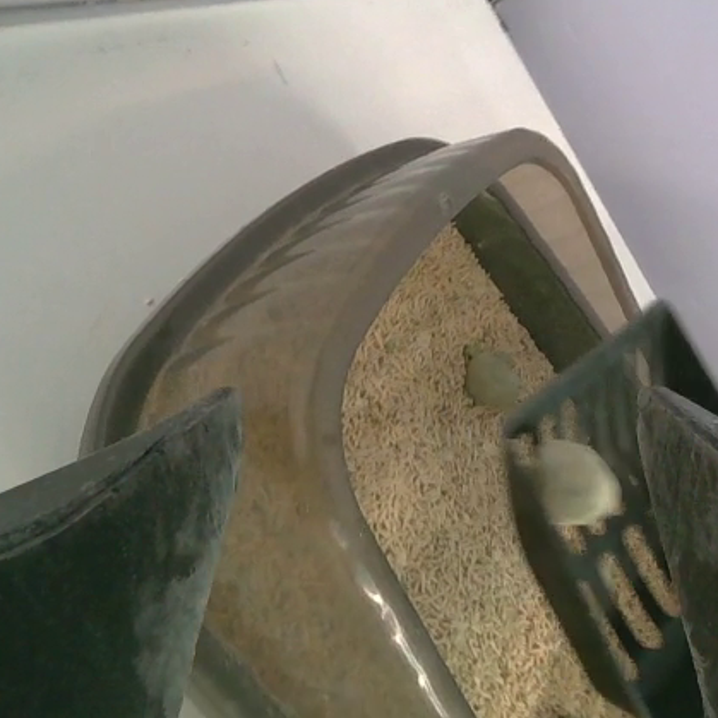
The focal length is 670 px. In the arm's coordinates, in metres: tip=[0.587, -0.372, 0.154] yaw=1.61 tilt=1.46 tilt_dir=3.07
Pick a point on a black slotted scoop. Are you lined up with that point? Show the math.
Black slotted scoop: at (605, 585)
Spot straight below the gripper: (178, 515)
Error right in the picture ≈ 0.079 m
Error up in the picture ≈ -0.028 m
Picture right, in the arm's axes = (cos(yaw), sin(yaw)) = (cos(1.61), sin(1.61)) = (-0.039, 0.999)
Picture up, in the arm's axes = (-sin(yaw), cos(yaw)) = (-0.999, -0.039)
Move = error right · picture right + error up · picture up = 0.079 · (-0.039, 0.999) + (-0.028) · (-0.999, -0.039) = (0.025, 0.080) m
Target = tip + move = (0.587, -0.372) + (0.025, 0.080) = (0.612, -0.292) m
Distance to move = √(0.025² + 0.080²) = 0.084 m
Lined up (within 0.02 m)? 0.084 ≥ 0.02, so no
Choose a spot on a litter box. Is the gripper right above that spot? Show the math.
Litter box: at (324, 646)
Spot straight below the gripper: (178, 515)
Error right in the picture ≈ 0.008 m
Error up in the picture ≈ -0.045 m
Picture right, in the arm's axes = (cos(yaw), sin(yaw)) = (cos(1.61), sin(1.61)) = (-0.039, 0.999)
Picture up, in the arm's axes = (-sin(yaw), cos(yaw)) = (-0.999, -0.039)
Move = error right · picture right + error up · picture up = 0.008 · (-0.039, 0.999) + (-0.045) · (-0.999, -0.039) = (0.045, 0.010) m
Target = tip + move = (0.587, -0.372) + (0.045, 0.010) = (0.632, -0.362) m
Distance to move = √(0.045² + 0.010²) = 0.046 m
Lined up (within 0.02 m)? 0.046 ≥ 0.02, so no
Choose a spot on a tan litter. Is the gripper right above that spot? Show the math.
Tan litter: at (427, 470)
Spot straight below the gripper: (178, 515)
Error right in the picture ≈ 0.109 m
Error up in the picture ≈ 0.039 m
Picture right, in the arm's axes = (cos(yaw), sin(yaw)) = (cos(1.61), sin(1.61)) = (-0.039, 0.999)
Picture up, in the arm's axes = (-sin(yaw), cos(yaw)) = (-0.999, -0.039)
Move = error right · picture right + error up · picture up = 0.109 · (-0.039, 0.999) + 0.039 · (-0.999, -0.039) = (-0.043, 0.107) m
Target = tip + move = (0.587, -0.372) + (-0.043, 0.107) = (0.544, -0.265) m
Distance to move = √((-0.043)² + 0.107²) = 0.115 m
Lined up (within 0.02 m)? 0.115 ≥ 0.02, so no
